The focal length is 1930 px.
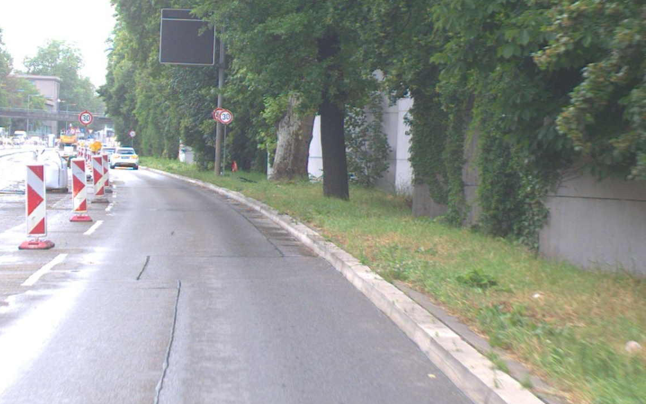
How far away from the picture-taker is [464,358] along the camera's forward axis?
13036 millimetres

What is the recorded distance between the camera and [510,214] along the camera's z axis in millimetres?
33767

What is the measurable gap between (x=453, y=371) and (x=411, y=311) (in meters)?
3.30

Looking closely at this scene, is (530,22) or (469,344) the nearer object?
(469,344)

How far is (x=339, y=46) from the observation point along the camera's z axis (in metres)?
50.2

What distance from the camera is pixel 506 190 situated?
111ft

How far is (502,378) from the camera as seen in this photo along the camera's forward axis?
39.3 ft

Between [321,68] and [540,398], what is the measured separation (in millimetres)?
38160

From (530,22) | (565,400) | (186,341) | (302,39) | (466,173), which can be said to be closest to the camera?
(565,400)

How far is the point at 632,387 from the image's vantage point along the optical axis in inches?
425

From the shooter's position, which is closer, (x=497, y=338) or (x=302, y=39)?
(x=497, y=338)

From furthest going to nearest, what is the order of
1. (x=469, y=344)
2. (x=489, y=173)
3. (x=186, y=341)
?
(x=489, y=173)
(x=186, y=341)
(x=469, y=344)

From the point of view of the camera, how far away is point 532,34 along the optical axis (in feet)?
71.6

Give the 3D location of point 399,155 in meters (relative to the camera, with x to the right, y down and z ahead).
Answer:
(2.48, -1.49, 63.05)

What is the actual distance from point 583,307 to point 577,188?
8826mm

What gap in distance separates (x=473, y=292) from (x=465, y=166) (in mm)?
25417

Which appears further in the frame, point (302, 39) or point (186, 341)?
point (302, 39)

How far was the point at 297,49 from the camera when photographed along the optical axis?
48.8m

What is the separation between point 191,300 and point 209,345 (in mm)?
4140

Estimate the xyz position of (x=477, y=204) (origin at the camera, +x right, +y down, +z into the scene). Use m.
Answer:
(3.11, 0.04, 38.96)

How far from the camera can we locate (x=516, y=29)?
2509 centimetres

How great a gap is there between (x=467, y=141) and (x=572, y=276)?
15.2 meters

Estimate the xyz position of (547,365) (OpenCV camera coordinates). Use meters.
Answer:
(1.45, 1.05, 12.50)
